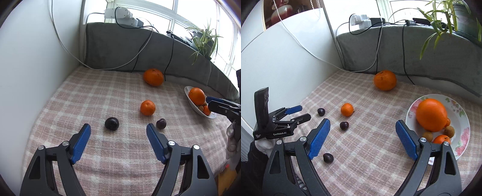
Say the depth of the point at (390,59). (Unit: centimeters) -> 31.3 centimetres
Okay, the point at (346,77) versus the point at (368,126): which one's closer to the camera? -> The point at (368,126)
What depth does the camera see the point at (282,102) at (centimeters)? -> 30.3 centimetres
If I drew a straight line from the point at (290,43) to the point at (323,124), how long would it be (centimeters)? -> 39.5 centimetres
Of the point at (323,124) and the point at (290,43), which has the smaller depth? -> The point at (323,124)
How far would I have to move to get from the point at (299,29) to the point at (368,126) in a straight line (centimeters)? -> 47.1 centimetres
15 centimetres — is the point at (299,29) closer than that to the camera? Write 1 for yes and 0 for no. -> 0
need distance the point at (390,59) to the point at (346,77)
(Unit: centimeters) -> 21.9 centimetres
